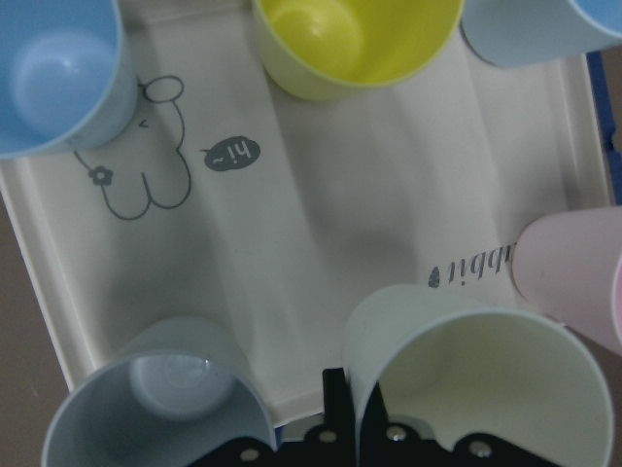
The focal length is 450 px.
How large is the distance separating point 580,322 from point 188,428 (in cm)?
19.3

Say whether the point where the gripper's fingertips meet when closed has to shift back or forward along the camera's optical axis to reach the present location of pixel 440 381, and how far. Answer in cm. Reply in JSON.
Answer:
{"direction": "forward", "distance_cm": 4.7}

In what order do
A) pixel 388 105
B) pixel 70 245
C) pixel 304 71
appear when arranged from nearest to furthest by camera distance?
pixel 304 71, pixel 70 245, pixel 388 105

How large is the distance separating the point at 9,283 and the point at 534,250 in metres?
0.265

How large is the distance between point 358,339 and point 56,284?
0.493 ft

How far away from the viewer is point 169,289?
0.229 m

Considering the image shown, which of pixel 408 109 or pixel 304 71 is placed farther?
pixel 408 109

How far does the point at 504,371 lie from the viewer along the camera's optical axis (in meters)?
0.177

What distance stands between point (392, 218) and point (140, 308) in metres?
0.140

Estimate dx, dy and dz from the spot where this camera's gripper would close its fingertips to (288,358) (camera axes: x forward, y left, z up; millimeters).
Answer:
(85, 26, -9)

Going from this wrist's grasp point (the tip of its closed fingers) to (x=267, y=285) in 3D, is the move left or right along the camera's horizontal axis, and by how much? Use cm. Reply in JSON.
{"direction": "left", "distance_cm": 3.7}

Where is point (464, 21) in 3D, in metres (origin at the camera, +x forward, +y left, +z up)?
(0.237, -0.079, 0.113)

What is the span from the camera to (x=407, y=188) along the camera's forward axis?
0.819 feet

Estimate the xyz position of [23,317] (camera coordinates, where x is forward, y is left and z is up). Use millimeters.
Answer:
(215, 139, -39)

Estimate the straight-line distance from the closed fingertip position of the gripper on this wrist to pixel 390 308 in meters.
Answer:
0.035

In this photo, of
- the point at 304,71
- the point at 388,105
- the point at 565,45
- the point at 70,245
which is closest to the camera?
the point at 304,71

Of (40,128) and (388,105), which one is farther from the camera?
(388,105)

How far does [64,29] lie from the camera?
20.4cm

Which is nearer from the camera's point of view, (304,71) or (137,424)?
(304,71)

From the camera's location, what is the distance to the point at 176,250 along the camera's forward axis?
228 millimetres

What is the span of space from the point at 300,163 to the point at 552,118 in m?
0.151

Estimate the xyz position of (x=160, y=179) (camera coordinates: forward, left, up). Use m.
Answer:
(0.224, 0.076, 0.028)

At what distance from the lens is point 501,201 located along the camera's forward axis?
26.1 centimetres

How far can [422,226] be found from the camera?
0.253 metres

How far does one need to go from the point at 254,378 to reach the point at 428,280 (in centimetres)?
11.1

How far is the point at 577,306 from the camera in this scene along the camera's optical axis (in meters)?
0.205

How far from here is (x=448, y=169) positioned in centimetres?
25.3
